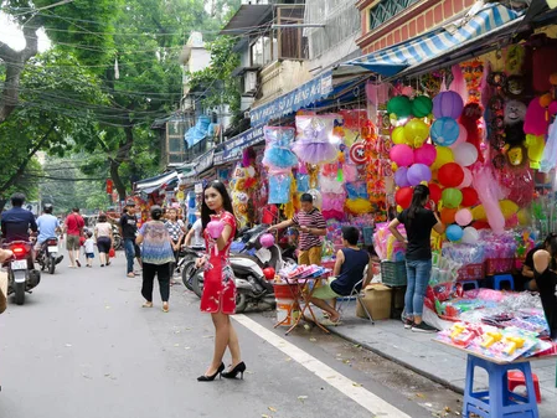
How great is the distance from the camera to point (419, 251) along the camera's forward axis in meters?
7.04

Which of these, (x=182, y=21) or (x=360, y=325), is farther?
(x=182, y=21)

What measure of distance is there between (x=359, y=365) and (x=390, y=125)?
418 centimetres

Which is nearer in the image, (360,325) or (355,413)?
(355,413)

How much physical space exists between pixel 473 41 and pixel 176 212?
472 inches

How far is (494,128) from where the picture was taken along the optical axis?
24.9 feet

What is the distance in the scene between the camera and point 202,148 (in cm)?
2918

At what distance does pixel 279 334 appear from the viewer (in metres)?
7.17

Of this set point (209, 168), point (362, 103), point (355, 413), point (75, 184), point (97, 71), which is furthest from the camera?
point (75, 184)

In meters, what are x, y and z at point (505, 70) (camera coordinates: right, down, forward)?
(2.75, -1.68, 7.21)

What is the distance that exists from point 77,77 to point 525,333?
22.3 m

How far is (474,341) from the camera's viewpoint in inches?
162

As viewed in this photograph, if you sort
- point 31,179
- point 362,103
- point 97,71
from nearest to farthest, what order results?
point 362,103 < point 97,71 < point 31,179

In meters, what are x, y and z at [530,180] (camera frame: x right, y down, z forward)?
(3.30, -0.37, 7.82)

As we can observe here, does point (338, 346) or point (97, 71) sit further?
point (97, 71)

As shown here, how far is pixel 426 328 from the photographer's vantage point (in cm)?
711

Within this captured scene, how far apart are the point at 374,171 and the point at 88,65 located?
17936 mm

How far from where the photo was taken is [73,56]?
23.8 meters

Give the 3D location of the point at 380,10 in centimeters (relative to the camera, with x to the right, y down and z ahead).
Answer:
(193, -378, 1125)

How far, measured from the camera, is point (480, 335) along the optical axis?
4.12 meters

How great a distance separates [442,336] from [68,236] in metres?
14.3

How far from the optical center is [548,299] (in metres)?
4.58

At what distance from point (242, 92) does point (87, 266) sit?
326 inches
